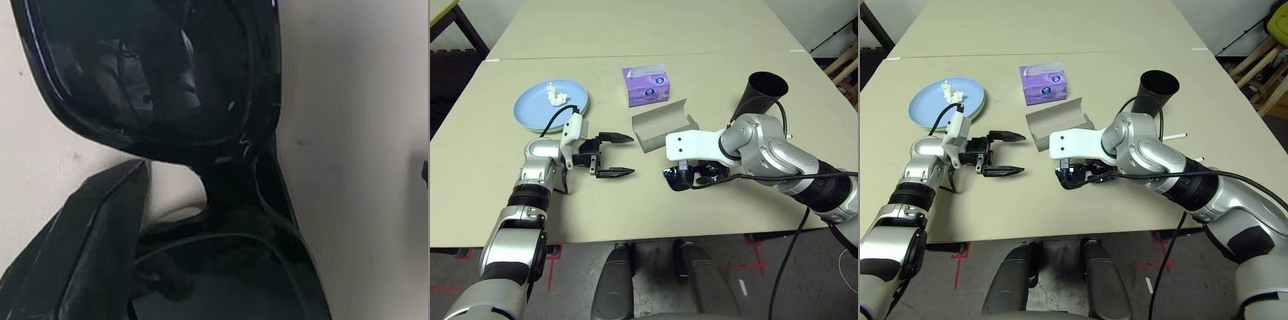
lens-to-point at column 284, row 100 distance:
12.6 cm
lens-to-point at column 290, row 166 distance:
13.3 cm
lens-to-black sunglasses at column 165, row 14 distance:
11.0 cm
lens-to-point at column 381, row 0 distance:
11.9 cm
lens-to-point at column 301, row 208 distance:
13.8 cm
